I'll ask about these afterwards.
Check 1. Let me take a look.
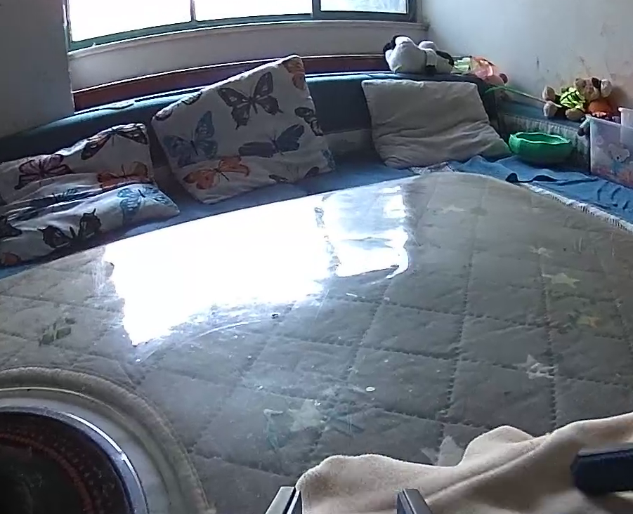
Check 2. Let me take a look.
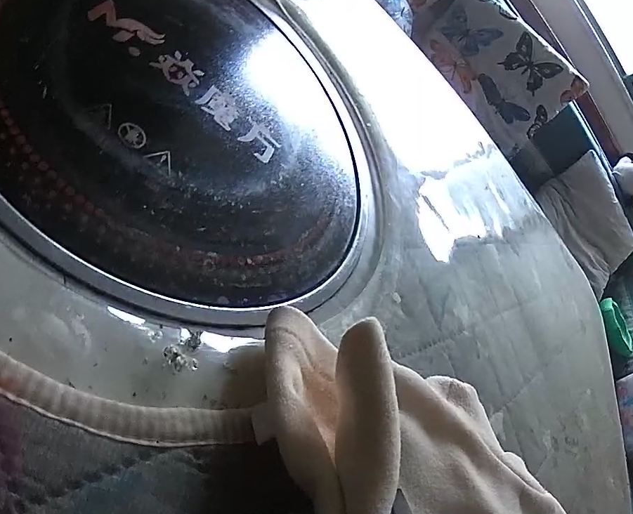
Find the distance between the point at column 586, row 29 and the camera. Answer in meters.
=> 2.355 m
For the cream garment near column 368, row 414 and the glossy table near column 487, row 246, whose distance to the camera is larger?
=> the glossy table
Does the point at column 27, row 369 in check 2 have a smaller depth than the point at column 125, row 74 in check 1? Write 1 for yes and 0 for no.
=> 1
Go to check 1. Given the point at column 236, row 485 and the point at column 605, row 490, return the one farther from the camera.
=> the point at column 236, row 485
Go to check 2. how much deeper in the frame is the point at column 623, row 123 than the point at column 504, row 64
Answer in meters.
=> 0.830 m
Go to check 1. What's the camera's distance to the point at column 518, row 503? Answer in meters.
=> 0.152 m
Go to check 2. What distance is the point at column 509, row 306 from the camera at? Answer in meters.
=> 0.393 m
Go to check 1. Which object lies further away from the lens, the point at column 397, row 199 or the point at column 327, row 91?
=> the point at column 327, row 91
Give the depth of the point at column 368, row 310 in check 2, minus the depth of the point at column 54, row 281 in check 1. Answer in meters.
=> -0.186 m
